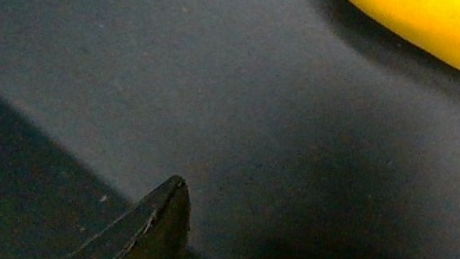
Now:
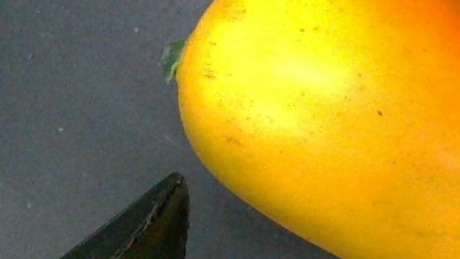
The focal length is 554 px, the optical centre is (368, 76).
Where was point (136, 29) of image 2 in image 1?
out of view
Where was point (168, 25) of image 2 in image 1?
out of view
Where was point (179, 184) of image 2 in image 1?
on the gripper
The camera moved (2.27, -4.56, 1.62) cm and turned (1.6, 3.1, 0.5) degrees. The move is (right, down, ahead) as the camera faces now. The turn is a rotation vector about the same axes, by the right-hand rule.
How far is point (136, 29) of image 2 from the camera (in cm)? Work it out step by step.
Same point in image 1: out of view, so can't triangulate
Estimated depth ≈ 13.6 cm
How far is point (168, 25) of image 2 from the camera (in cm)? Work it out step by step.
Same point in image 1: out of view, so can't triangulate
Estimated depth ≈ 13.7 cm
